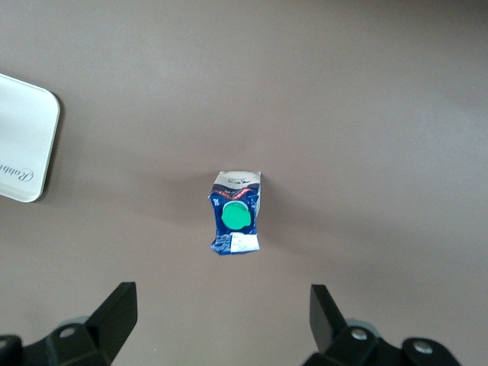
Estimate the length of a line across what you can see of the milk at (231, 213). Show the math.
Actual span: about 5.1 cm
Endpoints: (214, 213), (257, 213)
Apparent span = 257 - 214 = 43 px
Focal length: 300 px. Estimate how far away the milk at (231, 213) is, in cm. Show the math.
Depth = focal length * actual span / apparent span = 300 * 5.1 / 43 = 35.6 cm
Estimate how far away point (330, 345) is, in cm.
10.1
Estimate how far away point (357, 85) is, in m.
0.502
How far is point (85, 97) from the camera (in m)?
0.534
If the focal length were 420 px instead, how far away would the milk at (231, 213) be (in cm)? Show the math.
Depth = focal length * actual span / apparent span = 420 * 5.1 / 43 = 49.8 cm
